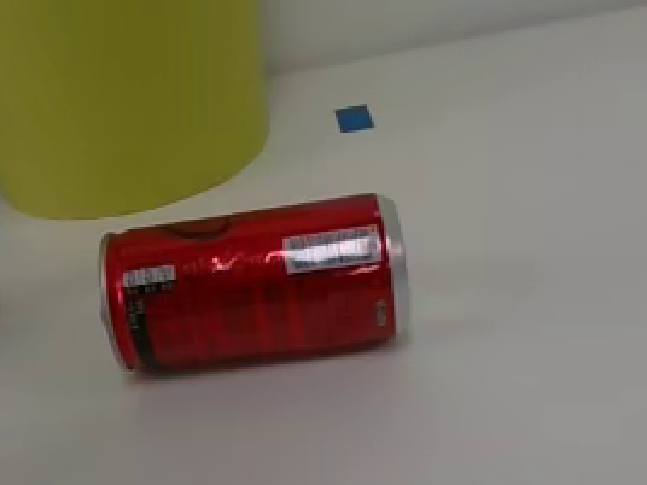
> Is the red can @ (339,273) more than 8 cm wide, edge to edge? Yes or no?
No.
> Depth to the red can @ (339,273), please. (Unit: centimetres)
Around 32 cm.
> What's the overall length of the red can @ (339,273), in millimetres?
Around 104 mm.
